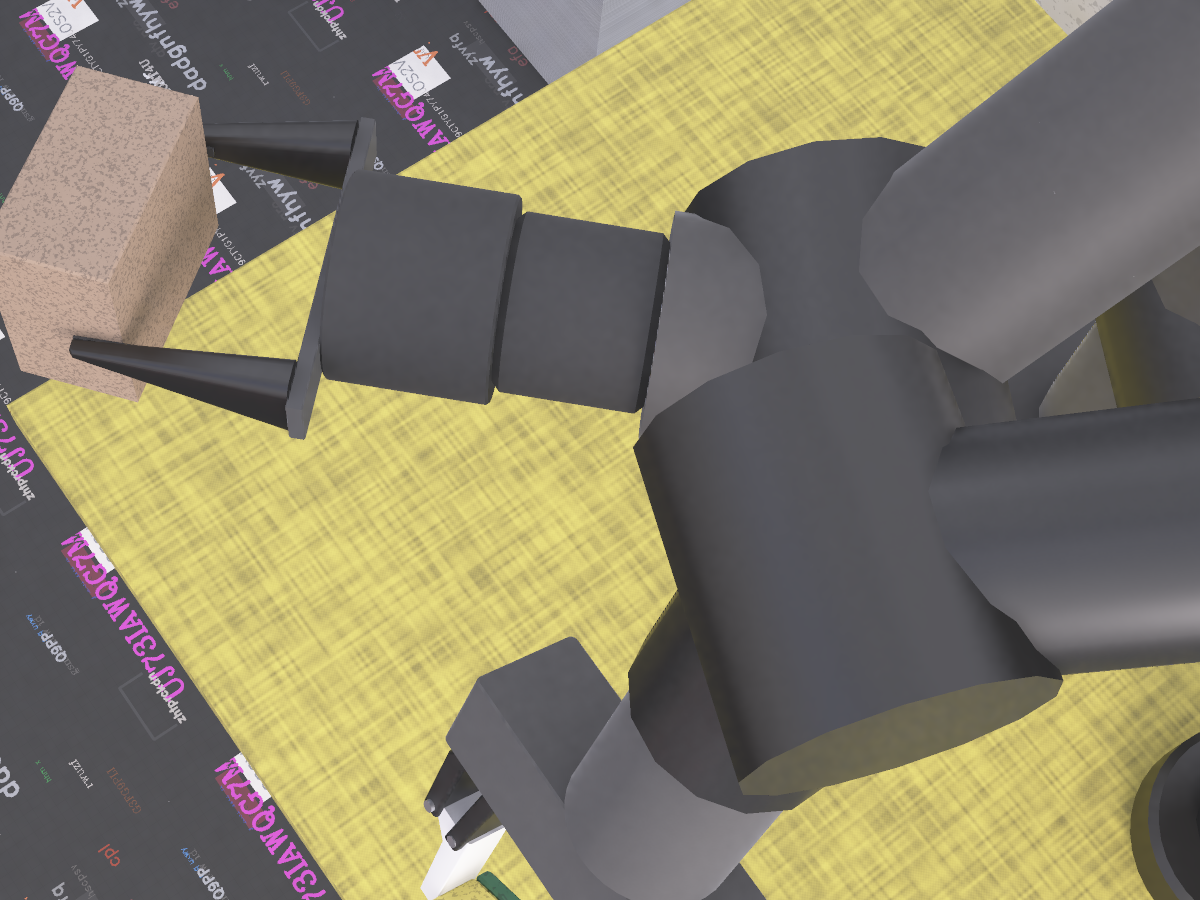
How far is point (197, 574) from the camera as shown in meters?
0.99

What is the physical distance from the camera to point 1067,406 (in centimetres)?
97.1

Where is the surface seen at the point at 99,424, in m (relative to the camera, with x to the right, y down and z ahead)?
(-0.266, -0.014, 1.018)

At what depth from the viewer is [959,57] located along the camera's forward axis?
1.15 m

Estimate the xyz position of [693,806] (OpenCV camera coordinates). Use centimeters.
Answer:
(2.6, 9.8, 52.5)

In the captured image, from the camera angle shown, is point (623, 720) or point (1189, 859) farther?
point (1189, 859)

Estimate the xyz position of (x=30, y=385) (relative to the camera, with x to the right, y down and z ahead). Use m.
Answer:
(-0.598, -0.068, 2.009)

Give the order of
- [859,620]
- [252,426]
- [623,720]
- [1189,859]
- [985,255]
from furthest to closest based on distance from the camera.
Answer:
[252,426], [1189,859], [985,255], [623,720], [859,620]

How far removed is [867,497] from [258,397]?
280 mm

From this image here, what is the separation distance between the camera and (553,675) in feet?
2.00

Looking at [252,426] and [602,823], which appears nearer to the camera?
[602,823]

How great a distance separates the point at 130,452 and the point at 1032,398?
0.48 m

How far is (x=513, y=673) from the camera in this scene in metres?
0.60

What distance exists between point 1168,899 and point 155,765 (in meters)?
1.17

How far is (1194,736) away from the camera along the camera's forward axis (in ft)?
3.16

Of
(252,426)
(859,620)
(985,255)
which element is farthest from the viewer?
(252,426)

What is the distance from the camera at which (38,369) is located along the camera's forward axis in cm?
70.8

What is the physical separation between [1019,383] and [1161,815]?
0.780 feet

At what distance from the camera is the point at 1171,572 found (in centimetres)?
44.0

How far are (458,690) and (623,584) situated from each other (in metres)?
0.10

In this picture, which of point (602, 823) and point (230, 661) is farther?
point (230, 661)

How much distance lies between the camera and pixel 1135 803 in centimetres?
97.2

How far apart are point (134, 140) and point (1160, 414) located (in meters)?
0.38
